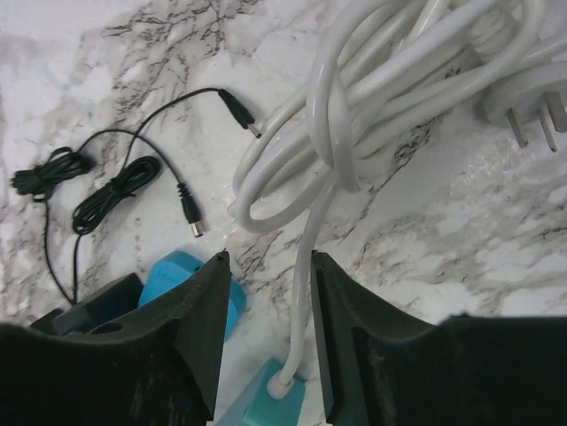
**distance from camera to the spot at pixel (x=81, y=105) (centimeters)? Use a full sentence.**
The spot at pixel (x=81, y=105) is at a depth of 22.0 centimeters.

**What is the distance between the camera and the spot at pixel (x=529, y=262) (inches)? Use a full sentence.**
From where the picture was taken, the spot at pixel (x=529, y=262) is about 7.0 inches away.

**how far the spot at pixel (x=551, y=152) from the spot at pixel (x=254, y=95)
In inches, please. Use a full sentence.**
Taking depth into account, the spot at pixel (x=551, y=152) and the spot at pixel (x=254, y=95) are 5.8 inches apart.

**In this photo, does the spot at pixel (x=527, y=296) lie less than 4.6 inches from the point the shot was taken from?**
No

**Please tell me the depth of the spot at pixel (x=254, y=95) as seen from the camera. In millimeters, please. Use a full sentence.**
Along the camera's viewing axis, the spot at pixel (x=254, y=95) is 189 millimeters out.

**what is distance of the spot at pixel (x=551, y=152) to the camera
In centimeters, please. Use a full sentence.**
In this image, the depth of the spot at pixel (x=551, y=152) is roughly 16.0 centimeters.

